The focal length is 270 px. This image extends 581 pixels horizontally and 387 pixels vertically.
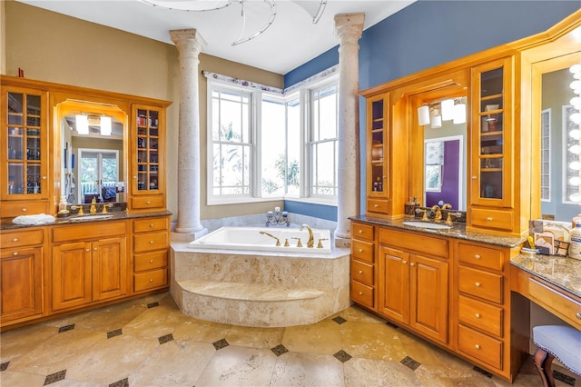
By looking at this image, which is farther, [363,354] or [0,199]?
[0,199]

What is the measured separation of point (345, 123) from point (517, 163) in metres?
1.60

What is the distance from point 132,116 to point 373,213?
287 cm

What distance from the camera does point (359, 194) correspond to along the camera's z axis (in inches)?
121

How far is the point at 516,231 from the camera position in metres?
1.88

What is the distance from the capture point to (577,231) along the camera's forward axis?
168 cm

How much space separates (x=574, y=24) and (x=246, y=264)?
2.89 meters

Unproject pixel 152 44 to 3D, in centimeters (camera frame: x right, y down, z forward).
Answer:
(-178, -193, 347)

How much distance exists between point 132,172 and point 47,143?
77 cm

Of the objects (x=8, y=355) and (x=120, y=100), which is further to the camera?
(x=120, y=100)

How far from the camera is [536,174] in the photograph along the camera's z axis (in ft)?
6.50

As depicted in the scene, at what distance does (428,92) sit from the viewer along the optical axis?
2600mm

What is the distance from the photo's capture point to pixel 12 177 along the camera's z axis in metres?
2.50

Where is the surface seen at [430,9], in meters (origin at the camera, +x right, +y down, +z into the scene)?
(1.38, -1.81, 2.64)

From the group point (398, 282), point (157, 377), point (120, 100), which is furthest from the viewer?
point (120, 100)

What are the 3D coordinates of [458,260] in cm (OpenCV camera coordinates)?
(121, 48, 193)

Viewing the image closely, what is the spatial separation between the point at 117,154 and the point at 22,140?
802 mm

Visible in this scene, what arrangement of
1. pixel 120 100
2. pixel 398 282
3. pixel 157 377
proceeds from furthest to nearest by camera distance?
pixel 120 100 > pixel 398 282 > pixel 157 377

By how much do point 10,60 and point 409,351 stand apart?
460cm

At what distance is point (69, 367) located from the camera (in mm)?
1888

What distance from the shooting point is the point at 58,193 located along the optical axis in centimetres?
283

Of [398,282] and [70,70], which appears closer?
[398,282]

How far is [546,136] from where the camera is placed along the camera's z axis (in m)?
1.97
